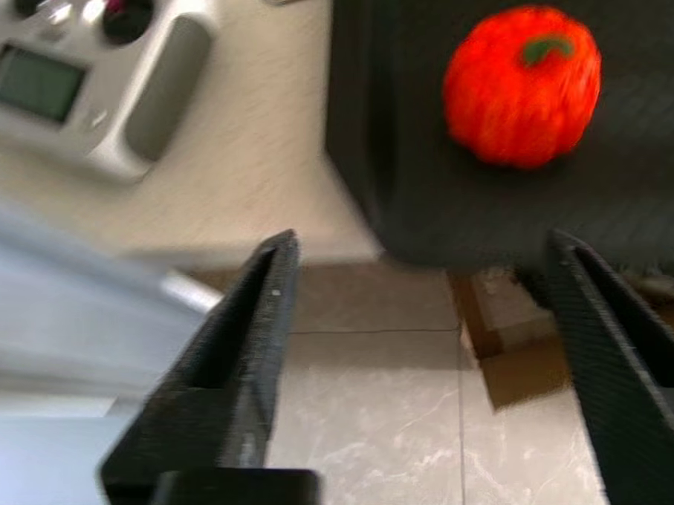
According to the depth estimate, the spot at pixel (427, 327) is 1113 millimeters from the camera.
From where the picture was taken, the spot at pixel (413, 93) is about 301 millimeters away.
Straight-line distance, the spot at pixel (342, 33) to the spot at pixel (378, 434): 950 millimeters.
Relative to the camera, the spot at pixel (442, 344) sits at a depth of 1088 millimeters.
